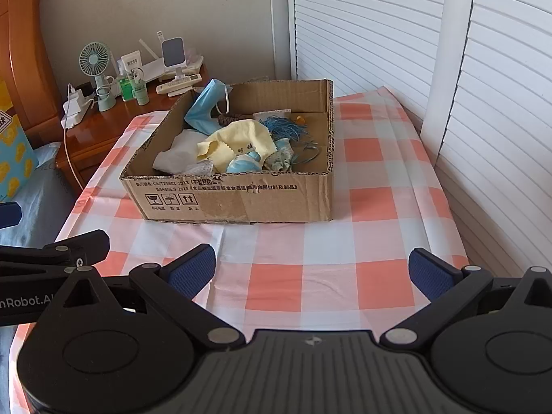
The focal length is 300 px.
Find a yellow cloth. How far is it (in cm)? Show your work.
Location: (245, 136)
Edges: (198, 152), (272, 139)
Size in the image = sqrt((272 - 198)^2 + (152 - 139)^2) = 75 px
True size: about 10.3 cm
Depth = focal length * true size / size in the image = 300 * 10.3 / 75 = 41.2 cm
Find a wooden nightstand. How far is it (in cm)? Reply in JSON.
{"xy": [93, 137], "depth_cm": 60.9}
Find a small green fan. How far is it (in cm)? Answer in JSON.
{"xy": [95, 55], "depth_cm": 63.0}
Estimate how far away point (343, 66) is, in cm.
74.7
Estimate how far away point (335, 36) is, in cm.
73.3
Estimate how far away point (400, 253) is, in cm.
30.8
